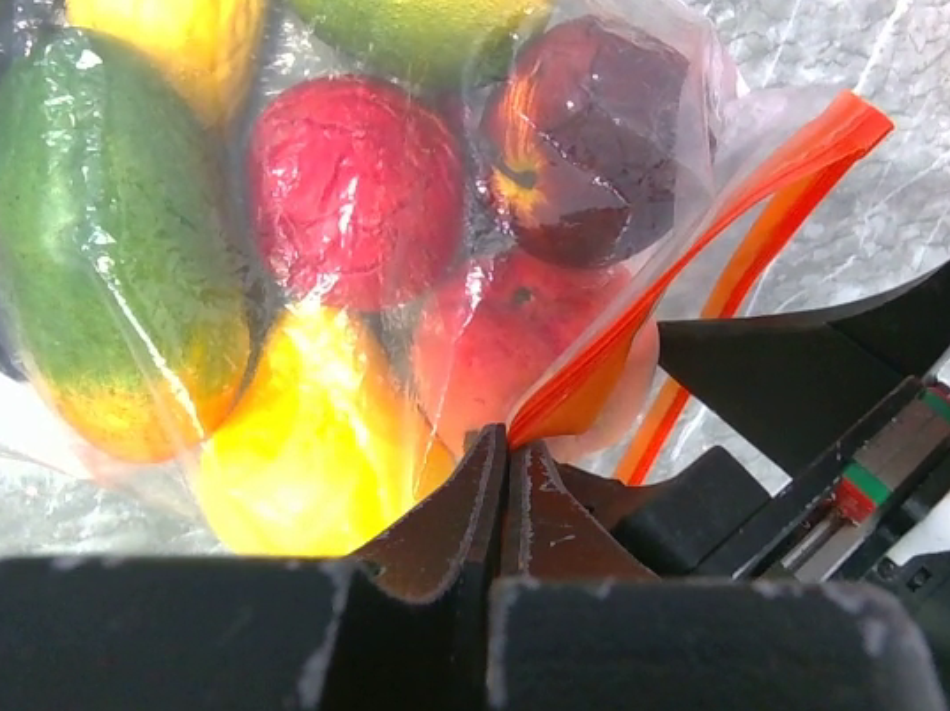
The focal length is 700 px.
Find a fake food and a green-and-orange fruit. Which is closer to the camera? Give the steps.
Fake food: at (352, 188), depth ≈ 20.7 cm
Green-and-orange fruit: at (105, 253), depth ≈ 18.3 cm
Depths: 18.3 < 20.7
Closer: green-and-orange fruit
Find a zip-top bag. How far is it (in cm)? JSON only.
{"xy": [689, 41], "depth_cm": 25.4}
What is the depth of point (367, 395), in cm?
22.1
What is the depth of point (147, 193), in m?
0.187
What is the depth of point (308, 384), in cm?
21.4
